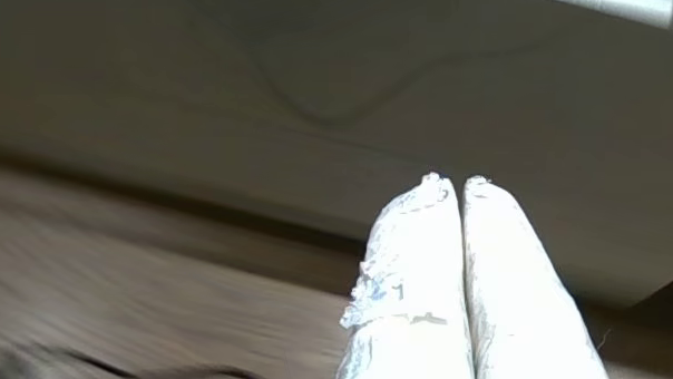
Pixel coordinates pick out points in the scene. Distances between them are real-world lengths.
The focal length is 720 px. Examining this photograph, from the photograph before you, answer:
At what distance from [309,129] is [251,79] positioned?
0.074 m

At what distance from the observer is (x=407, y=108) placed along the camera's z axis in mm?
536

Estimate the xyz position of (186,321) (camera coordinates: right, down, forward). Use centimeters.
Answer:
(-19.4, 17.3, 94.4)

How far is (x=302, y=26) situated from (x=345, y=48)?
3.2cm

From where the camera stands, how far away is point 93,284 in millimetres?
971

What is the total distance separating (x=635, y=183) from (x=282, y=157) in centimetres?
31.7

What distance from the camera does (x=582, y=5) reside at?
15.05 inches

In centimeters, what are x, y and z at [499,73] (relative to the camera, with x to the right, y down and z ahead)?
(10.5, -7.4, 46.0)

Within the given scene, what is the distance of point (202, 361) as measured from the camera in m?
0.922

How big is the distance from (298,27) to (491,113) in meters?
0.147

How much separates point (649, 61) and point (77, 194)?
820mm

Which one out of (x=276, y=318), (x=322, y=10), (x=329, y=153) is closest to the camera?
(x=322, y=10)

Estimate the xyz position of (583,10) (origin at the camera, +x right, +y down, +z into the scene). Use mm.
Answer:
(133, -96, 386)

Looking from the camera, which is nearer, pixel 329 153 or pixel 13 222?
pixel 329 153

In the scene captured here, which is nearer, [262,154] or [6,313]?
[262,154]

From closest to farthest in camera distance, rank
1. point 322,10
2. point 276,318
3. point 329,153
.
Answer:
point 322,10, point 329,153, point 276,318

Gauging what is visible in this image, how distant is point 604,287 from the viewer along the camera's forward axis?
2.596 feet

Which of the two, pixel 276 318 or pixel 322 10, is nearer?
pixel 322 10

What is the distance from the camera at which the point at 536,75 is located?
0.451m

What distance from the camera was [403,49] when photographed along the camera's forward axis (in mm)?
466

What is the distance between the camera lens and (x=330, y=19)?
1.503 feet

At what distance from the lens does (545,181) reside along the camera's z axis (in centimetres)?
58.3

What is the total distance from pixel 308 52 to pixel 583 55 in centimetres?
18.4
